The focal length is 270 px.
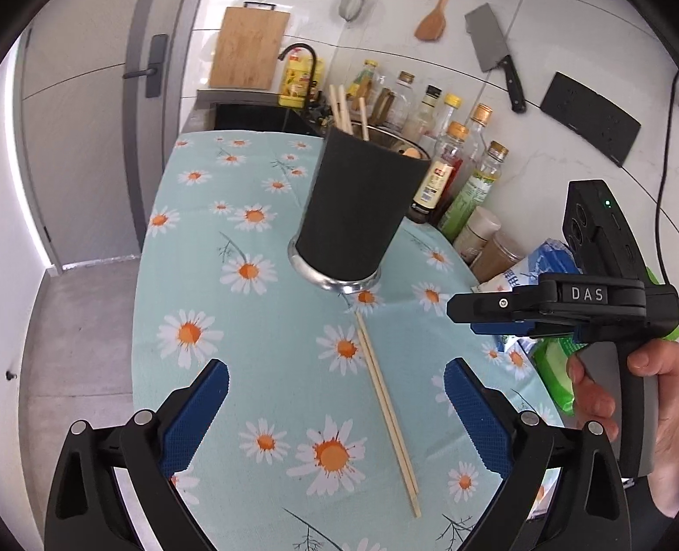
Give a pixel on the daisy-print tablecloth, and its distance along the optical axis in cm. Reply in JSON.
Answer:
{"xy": [249, 344], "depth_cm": 22.8}

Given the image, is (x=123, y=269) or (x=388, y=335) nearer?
(x=388, y=335)

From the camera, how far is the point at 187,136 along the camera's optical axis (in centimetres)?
51.3

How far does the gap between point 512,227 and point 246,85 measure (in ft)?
3.462

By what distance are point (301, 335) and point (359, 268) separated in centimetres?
9.9

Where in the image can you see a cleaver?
(494, 51)

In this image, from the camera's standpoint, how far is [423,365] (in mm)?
267

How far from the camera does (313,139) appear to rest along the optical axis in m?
0.670

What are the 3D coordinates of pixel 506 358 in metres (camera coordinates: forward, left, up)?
(0.309, -0.231, -0.112)

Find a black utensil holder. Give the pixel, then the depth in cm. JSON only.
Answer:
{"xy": [354, 212], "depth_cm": 24.5}

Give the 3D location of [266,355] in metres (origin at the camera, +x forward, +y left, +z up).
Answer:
(0.226, 0.065, -0.070)

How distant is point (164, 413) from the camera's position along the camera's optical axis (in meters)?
0.065

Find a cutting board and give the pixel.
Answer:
(245,46)

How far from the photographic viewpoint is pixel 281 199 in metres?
0.407

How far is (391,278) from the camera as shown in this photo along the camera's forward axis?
349mm

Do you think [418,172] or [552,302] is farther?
[418,172]

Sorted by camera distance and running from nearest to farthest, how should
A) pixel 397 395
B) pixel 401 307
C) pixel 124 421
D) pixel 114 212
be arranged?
pixel 397 395, pixel 401 307, pixel 124 421, pixel 114 212

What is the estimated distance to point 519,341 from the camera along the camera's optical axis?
33.6cm

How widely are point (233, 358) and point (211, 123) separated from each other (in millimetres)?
691

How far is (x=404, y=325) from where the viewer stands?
299 mm

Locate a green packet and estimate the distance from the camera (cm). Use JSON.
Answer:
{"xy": [551, 369], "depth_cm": 29.0}

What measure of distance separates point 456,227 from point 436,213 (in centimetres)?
5.7
